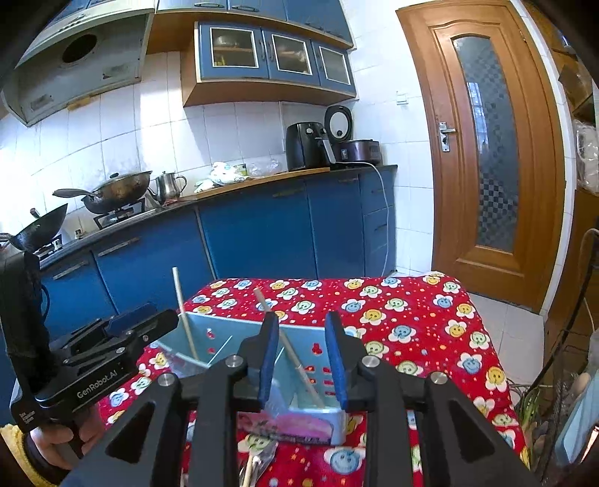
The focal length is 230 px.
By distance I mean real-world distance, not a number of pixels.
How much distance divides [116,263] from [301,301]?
0.577 m

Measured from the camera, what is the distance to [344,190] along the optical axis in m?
1.095

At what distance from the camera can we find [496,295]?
1015mm

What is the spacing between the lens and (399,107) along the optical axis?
1118mm

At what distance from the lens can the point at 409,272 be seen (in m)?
1.546

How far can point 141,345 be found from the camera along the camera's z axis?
0.127 m

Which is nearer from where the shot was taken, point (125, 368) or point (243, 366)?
point (243, 366)

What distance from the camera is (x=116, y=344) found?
0.358ft

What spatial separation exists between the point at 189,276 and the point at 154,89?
1052 mm

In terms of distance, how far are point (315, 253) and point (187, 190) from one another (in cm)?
74.8

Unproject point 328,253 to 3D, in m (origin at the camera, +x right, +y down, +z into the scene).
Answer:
(0.139, -0.031, 1.119)

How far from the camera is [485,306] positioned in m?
1.015

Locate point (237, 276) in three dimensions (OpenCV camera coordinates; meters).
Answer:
(-0.231, 0.061, 0.827)

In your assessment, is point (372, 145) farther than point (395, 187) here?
No

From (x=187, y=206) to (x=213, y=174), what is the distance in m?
0.216

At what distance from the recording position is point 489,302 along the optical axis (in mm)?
1038

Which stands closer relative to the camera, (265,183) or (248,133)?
(265,183)

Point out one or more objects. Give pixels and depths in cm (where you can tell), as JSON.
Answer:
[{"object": "fork", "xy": [258, 459]}, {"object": "red flower-print cloth", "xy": [412, 318], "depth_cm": 31.5}]
